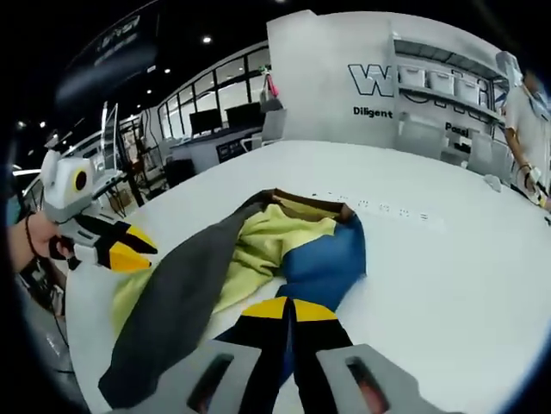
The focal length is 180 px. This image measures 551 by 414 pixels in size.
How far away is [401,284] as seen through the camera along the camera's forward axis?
173 millimetres

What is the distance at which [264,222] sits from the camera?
0.270m

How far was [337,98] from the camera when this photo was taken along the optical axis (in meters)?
2.049

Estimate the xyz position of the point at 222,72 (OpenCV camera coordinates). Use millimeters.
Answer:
(-1490, -3359, 3067)

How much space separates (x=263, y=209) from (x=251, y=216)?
0.115 ft

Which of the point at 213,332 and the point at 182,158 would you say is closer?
the point at 213,332

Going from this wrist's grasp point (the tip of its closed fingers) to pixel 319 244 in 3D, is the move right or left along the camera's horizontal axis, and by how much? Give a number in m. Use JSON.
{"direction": "right", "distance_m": 0.025}

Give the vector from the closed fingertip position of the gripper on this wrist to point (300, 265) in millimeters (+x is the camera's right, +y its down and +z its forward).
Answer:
(2, -7, 45)

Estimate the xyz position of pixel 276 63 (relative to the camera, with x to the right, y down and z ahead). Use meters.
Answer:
(-0.143, -2.282, 2.014)

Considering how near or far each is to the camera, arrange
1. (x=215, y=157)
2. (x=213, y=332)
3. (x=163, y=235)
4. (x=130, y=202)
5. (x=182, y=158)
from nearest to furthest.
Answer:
(x=213, y=332) < (x=163, y=235) < (x=215, y=157) < (x=182, y=158) < (x=130, y=202)

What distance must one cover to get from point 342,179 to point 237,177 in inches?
11.96

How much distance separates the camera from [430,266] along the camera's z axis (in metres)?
0.182

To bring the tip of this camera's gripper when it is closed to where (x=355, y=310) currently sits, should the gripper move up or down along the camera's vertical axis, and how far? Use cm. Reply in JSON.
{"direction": "down", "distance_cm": 4.2}

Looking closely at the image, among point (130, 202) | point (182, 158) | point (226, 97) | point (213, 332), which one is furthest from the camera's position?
point (226, 97)

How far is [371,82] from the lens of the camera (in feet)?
5.567

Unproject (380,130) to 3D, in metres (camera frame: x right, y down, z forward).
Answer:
(1.255, -1.130, 1.990)

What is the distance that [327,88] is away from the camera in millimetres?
2015

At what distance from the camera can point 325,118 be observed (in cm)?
228.2

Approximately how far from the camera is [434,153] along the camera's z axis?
114.2cm

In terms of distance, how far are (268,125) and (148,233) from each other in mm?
2083

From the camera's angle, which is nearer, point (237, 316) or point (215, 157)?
point (237, 316)

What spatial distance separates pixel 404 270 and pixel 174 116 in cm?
665.9

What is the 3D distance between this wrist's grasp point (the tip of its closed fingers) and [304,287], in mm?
28

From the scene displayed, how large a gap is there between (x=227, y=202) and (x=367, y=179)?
34.6cm

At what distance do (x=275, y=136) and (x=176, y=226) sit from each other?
1.883 meters

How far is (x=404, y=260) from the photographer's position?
203 millimetres

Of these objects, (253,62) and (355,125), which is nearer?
(355,125)
